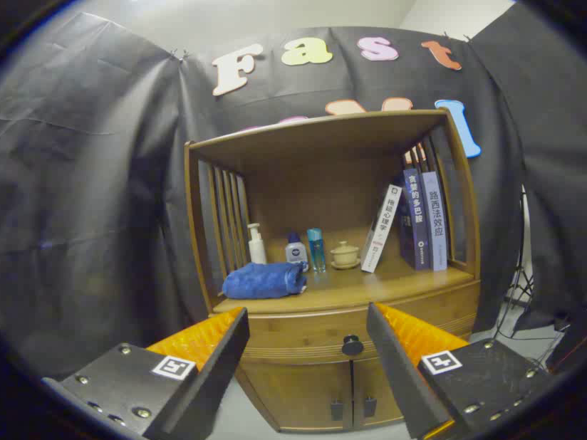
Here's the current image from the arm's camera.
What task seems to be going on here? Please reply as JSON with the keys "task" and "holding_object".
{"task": "approaching a cabinet, possibly to handle or tidy the items on it", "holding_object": false}
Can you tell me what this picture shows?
A two-fingered gripper faces a wooden cabinet holding books, bottles, a lidded cup and a blue cloth, with dark fabric and colorful letters behind it.
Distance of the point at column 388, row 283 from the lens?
I'd say 45.2 centimeters.
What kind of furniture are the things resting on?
A wooden cabinet with an open shelf
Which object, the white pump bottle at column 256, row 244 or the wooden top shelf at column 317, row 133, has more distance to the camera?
The white pump bottle is the more distant one.
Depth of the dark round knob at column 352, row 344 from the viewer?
The depth is 35.8 centimeters.
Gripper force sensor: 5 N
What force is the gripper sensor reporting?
The gripper force sensor reports 5 N.
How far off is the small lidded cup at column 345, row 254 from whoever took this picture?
The depth is 62.7 centimeters.
